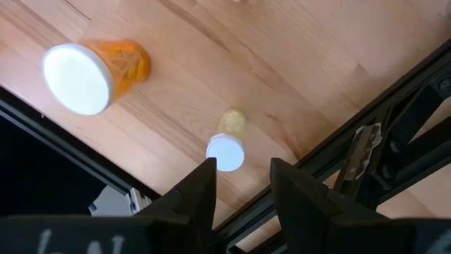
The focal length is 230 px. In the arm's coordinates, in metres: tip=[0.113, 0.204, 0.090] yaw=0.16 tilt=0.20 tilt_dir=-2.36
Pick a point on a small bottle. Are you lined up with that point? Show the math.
Small bottle: at (225, 152)
Going straight down, the gripper lands at: (255, 97)
Gap right in the image ≈ -0.016 m
Gap up in the image ≈ -0.017 m
Image right, in the arm's axes = (cos(yaw), sin(yaw)) = (cos(0.16), sin(0.16)) = (0.987, 0.159)
Image up, in the arm's axes = (-sin(yaw), cos(yaw)) = (-0.159, 0.987)
Move = gap right × image right + gap up × image up = -0.016 × (0.987, 0.159) + (-0.017) × (-0.159, 0.987) = (-0.013, -0.019) m
New position = tip + move = (0.113, 0.204) + (-0.013, -0.019) = (0.100, 0.185) m
Distance to move = √((-0.013)² + (-0.019)²) = 0.023 m
Lined up (within 0.02 m)? 0.023 ≥ 0.02, so no
